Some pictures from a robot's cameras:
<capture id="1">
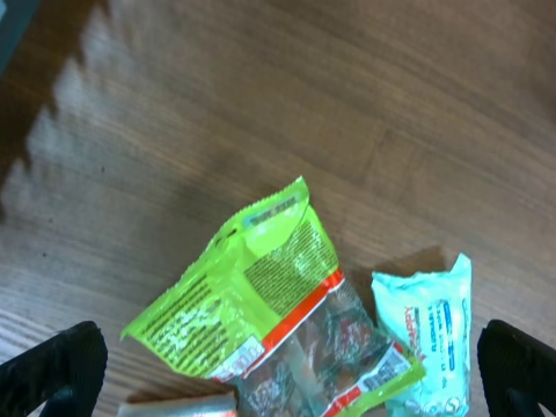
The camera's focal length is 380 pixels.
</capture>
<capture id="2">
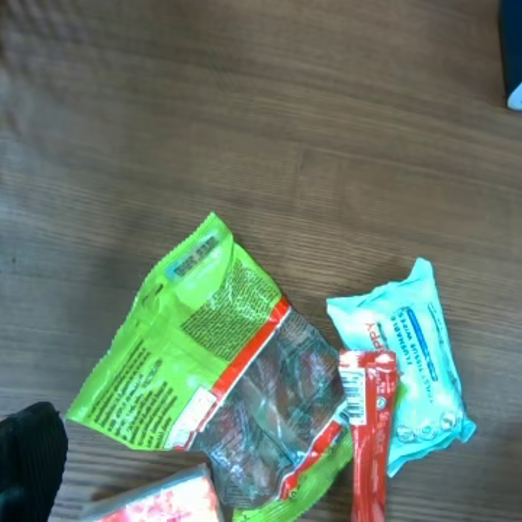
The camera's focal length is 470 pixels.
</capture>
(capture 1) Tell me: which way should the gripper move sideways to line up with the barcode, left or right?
Right
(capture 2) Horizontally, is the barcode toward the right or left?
Right
